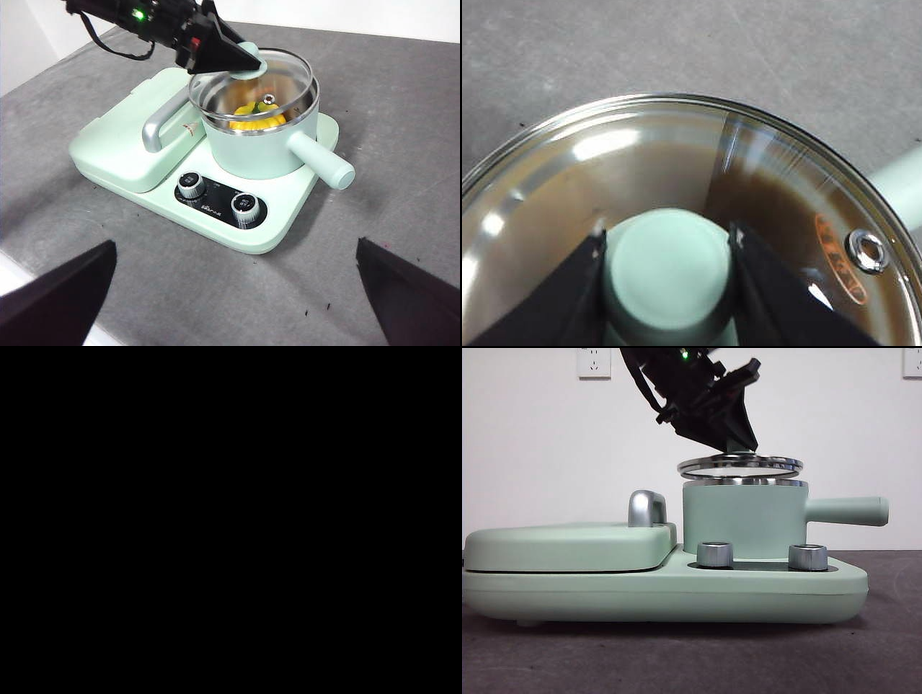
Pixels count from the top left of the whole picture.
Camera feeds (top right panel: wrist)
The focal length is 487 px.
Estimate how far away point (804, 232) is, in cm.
15.8
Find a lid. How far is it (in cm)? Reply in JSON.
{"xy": [639, 186], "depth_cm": 17.1}
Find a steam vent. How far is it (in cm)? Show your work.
Position in the image: (868, 249)
Edge pixels: (855, 263), (878, 239)
Size in pixels = sqrt((878 - 855)^2 + (263 - 239)^2) = 33 px
True size ≈ 1.1 cm
Depth = focal length * true size / size in pixels = 487 * 1.1 / 33 = 16.2 cm
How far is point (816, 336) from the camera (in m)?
0.074
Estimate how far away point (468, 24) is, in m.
0.414
